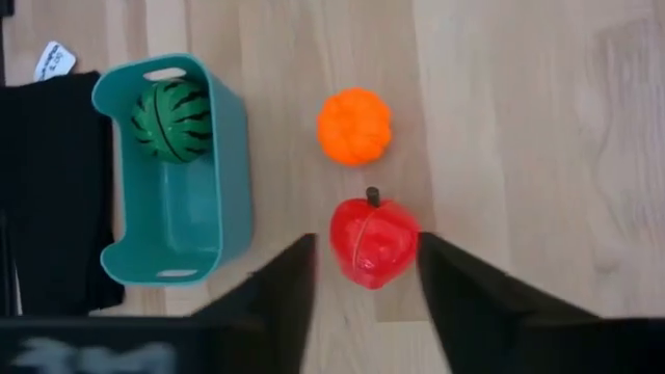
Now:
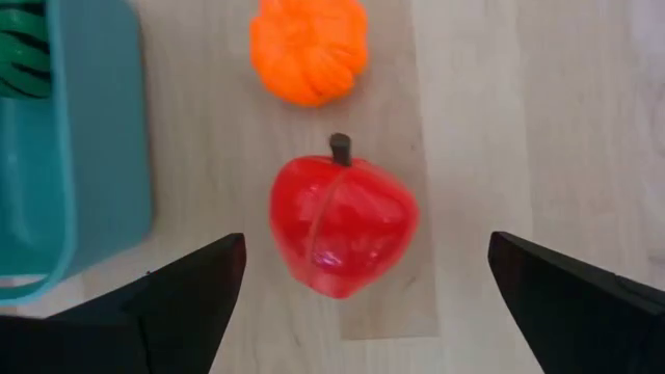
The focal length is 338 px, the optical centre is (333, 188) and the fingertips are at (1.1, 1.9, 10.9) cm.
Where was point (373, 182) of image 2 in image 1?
[393, 217]
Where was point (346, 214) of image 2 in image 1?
[376, 237]
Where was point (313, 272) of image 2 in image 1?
[357, 273]
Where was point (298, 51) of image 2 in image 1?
[347, 137]
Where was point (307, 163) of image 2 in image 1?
[352, 204]
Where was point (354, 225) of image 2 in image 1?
[381, 243]
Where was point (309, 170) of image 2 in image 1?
[353, 209]
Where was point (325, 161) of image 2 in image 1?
[363, 203]
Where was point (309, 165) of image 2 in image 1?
[353, 206]
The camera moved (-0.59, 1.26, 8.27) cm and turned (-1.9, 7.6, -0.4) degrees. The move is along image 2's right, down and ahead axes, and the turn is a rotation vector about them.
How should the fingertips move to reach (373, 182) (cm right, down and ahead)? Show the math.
Match in image 1: (393, 217)
Lens distortion: small
Without the rotation = (393, 217) rotated by (1.9, -7.6, 0.4) degrees = (347, 206)
Disparity in x = 347 - 373 = -26 px
Pixels from centre = 347 - 333 = 14 px
Depth = (focal length * move right - pixels from centre * move ahead) / disparity = (338 * (-0.59) - 14 * 8.27) / (-26) = (-199.42 - 115.78) / (-26) = -315.2 / (-26) = 12.1 cm
Right of the camera = (x - centre x) * depth / focal length = (373 - 333) * 12.1 / 338 = 1.4 cm
Down from the camera = (y - centre y) * depth / focal length = (182 - 188) * 12.1 / 338 = -0.2 cm
From the fingertips = (right, down, depth) - fingertips = (1.4, -0.2, 12.1) - (1.1, 1.9, 10.9) = (0.3, -2.1, 1.2) cm
If I closed now, would that point be between the fingertips? no
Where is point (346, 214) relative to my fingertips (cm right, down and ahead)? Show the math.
Match in image 1: (376, 237)
Lens distortion: small, but the shift is too small to rely on once the turn is undone
Depth ≈ 10.9 cm
Right of the camera = (x - centre x) * depth / focal length = (346 - 333) * 10.9 / 338 = 0.4 cm
Down from the camera = (y - centre y) * depth / focal length = (214 - 188) * 10.9 / 338 = 0.8 cm
From the fingertips = (right, down, depth) - fingertips = (0.4, 0.8, 10.9) - (1.1, 1.9, 10.9) = (-0.7, -1.1, 0.0) cm
If I closed now, would that point be between the fingertips? yes
